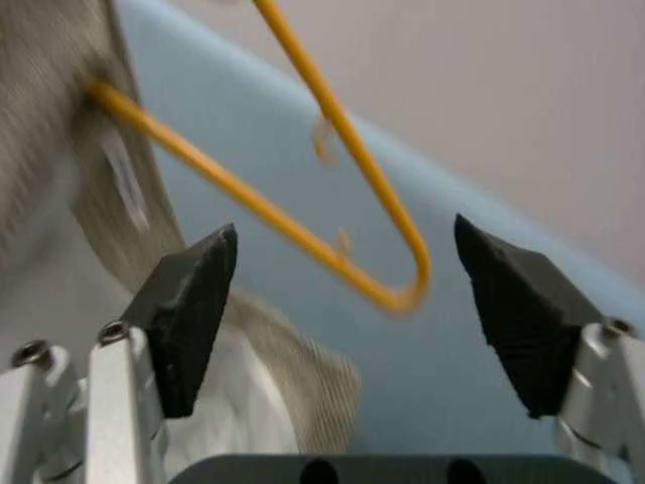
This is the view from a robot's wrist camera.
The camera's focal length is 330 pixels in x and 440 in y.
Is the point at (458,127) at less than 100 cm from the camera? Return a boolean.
True
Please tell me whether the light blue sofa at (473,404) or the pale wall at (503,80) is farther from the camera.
pale wall
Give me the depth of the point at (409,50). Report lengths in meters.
0.637
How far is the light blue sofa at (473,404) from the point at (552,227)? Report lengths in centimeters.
27.5
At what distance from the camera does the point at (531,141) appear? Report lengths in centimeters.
55.8
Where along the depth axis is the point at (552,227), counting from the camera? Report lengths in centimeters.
55.9
